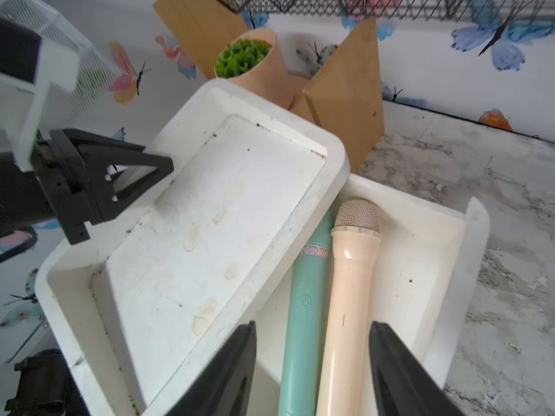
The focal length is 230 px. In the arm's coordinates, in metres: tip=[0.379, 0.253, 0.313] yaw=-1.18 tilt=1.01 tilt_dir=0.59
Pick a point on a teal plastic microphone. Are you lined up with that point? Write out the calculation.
Teal plastic microphone: at (298, 396)
Spot straight below the gripper: (349, 344)
Error right in the image ≈ -0.045 m
Error up in the image ≈ -0.034 m
Image right, in the arm's axes = (cos(yaw), sin(yaw)) = (cos(-1.18), sin(-1.18)) = (0.381, -0.925)
Image up, in the arm's axes = (-sin(yaw), cos(yaw)) = (0.925, 0.381)
Move = error right × image right + error up × image up = -0.045 × (0.381, -0.925) + (-0.034) × (0.925, 0.381) = (-0.049, 0.029) m
Goal = tip + move = (0.379, 0.253) + (-0.049, 0.029) = (0.330, 0.282) m
Distance to move = √((-0.049)² + 0.029²) = 0.057 m
Lined up (within 0.02 m)? 0.057 ≥ 0.02, so no
